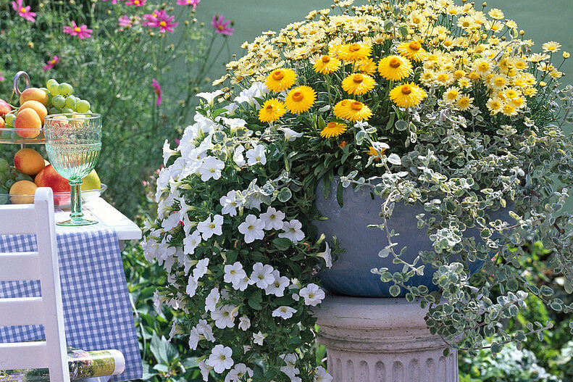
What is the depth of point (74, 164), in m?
4.380
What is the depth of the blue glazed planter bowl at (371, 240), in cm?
410.3
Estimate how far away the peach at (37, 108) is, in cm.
451.8
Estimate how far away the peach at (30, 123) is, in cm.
446.8
